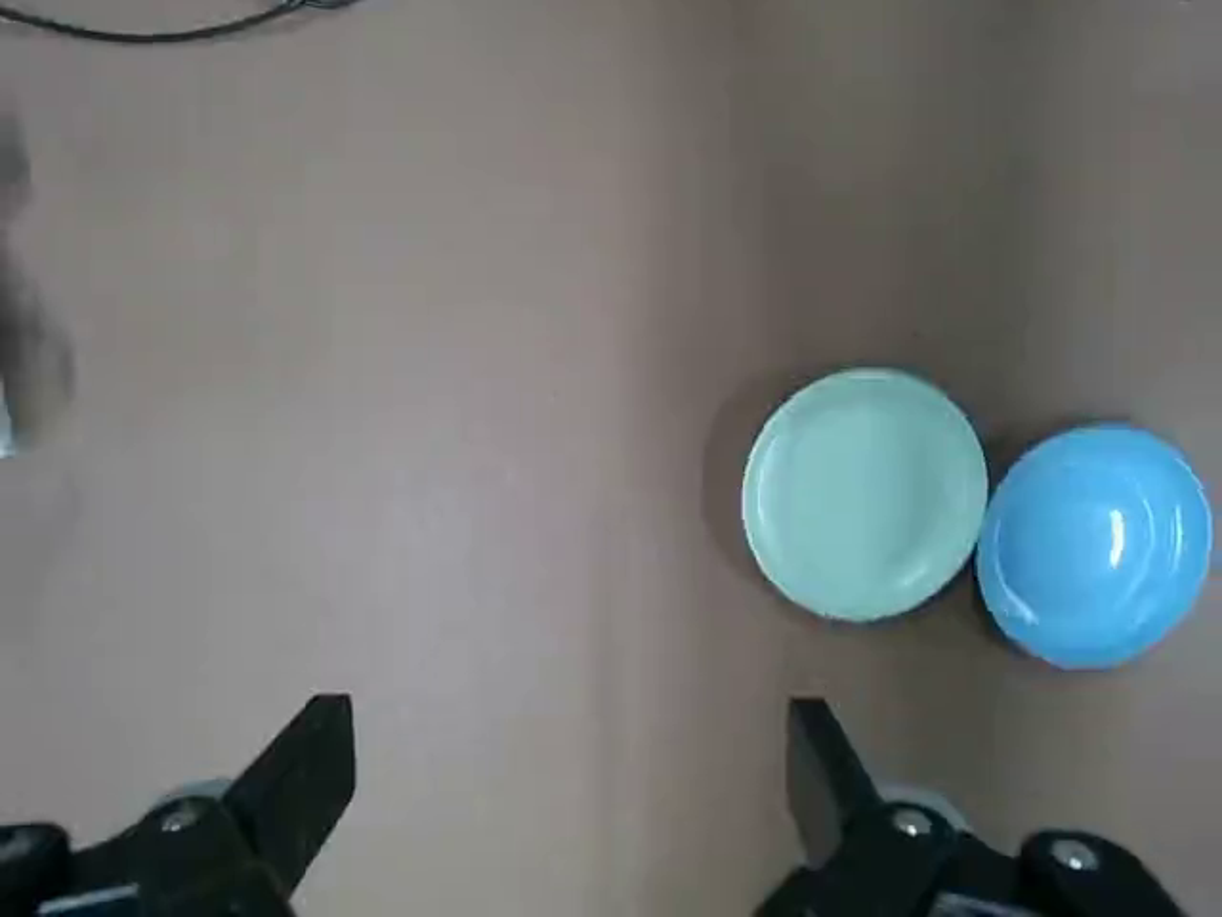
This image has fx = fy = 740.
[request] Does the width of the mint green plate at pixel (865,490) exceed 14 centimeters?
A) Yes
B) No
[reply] A
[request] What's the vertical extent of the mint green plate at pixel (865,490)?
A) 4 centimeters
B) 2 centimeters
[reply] B
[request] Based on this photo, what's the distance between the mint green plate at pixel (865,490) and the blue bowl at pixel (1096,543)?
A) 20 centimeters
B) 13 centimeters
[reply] A
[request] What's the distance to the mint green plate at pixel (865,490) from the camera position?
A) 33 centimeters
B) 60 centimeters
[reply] B
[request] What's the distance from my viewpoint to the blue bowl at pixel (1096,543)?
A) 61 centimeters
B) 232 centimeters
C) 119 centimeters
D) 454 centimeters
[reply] A
